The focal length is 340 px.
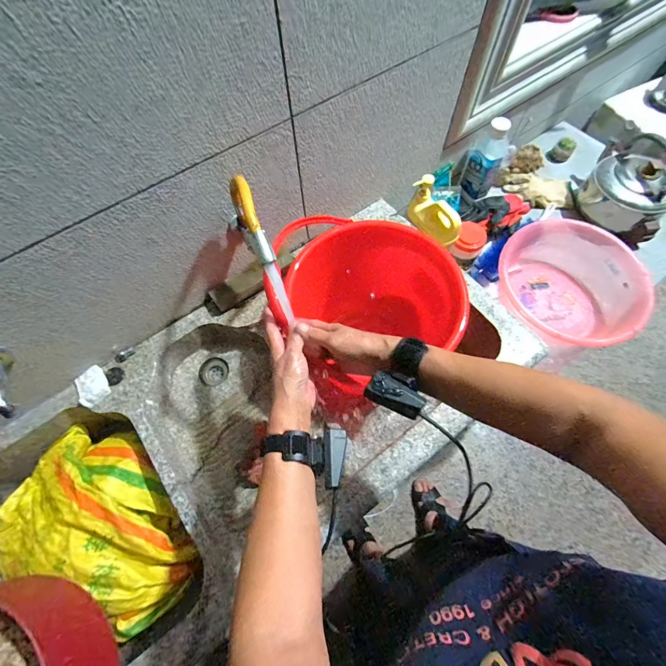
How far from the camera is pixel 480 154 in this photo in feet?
3.047

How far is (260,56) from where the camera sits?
0.452m

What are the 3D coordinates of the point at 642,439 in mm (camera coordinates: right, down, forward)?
(261, 90, 284)

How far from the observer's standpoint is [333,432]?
0.419m

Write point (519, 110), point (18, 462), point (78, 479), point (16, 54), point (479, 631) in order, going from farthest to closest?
point (519, 110) > point (18, 462) > point (78, 479) > point (16, 54) > point (479, 631)

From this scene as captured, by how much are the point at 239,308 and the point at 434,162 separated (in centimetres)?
64.3

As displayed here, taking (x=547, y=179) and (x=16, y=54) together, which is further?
(x=547, y=179)

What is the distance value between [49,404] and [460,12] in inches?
40.87

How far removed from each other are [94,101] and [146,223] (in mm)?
174

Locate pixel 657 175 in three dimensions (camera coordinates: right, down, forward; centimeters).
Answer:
(84.7, -41.1, 87.6)

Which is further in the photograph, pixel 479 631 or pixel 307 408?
pixel 307 408

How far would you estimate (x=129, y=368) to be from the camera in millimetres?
683

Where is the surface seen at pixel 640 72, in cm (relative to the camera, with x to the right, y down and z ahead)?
(106.0, -89.9, 115.8)

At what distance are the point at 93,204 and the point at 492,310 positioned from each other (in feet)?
2.393

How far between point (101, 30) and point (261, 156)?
0.818ft

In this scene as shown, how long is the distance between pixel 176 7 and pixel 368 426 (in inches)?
30.34

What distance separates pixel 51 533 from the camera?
56.9 centimetres

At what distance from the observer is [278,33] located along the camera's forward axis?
0.443m

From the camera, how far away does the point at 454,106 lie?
2.541ft

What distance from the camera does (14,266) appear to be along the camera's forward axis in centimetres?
46.0

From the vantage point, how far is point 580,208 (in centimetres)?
101.2

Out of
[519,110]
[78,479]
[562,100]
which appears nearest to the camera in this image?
[78,479]

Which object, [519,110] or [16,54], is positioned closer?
[16,54]
